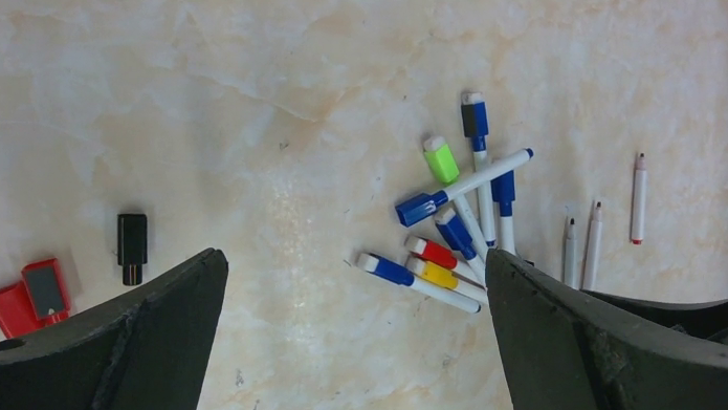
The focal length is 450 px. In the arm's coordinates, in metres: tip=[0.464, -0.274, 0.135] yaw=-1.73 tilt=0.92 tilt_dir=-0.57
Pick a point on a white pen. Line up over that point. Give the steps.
White pen: pixel (638, 216)
Spot straight below the gripper: (257, 229)
Offset right in the picture: about 0.365 m
Offset up in the picture: about -0.005 m, after correcting for the viewing angle (in raw pixels, the point is above the landing spot)
Picture right, in the arm's axes = (cos(yaw), sin(yaw)) = (cos(-1.73), sin(-1.73)) = (-0.159, -0.987)
Picture up, in the arm's axes = (-sin(yaw), cos(yaw)) = (0.987, -0.159)
Move = offset right * picture right + offset up * picture up = 0.365 * (-0.159, -0.987) + (-0.005) * (0.987, -0.159) = (-0.063, -0.359) m
New position = tip + move = (0.464, -0.274) + (-0.063, -0.359) = (0.401, -0.633) m
Length of the move = sqrt((-0.063)^2 + (-0.359)^2) = 0.364 m
Lined up already (within 0.02 m)? 0.364 >= 0.02, so no
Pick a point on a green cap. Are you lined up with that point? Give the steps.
Green cap: pixel (437, 153)
Spot straight below the gripper: (257, 229)
Offset right in the picture: about 0.115 m
Offset up in the picture: about 0.045 m
Picture right, in the arm's axes = (cos(yaw), sin(yaw)) = (cos(-1.73), sin(-1.73)) = (-0.159, -0.987)
Picture up, in the arm's axes = (-sin(yaw), cos(yaw)) = (0.987, -0.159)
Move = offset right * picture right + offset up * picture up = 0.115 * (-0.159, -0.987) + 0.045 * (0.987, -0.159) = (0.026, -0.121) m
New position = tip + move = (0.464, -0.274) + (0.026, -0.121) = (0.490, -0.395) m
Length of the move = sqrt(0.026^2 + (-0.121)^2) = 0.124 m
Lined up (within 0.02 m)? 0.124 >= 0.02, so no
